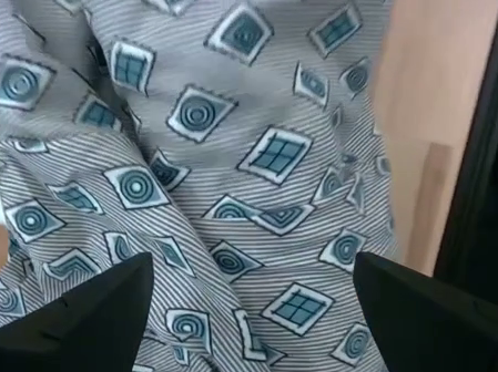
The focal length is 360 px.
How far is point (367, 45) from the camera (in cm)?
15.1
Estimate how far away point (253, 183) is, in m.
0.130
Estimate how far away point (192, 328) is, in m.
0.130
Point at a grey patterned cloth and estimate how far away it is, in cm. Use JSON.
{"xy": [190, 147], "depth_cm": 12.7}
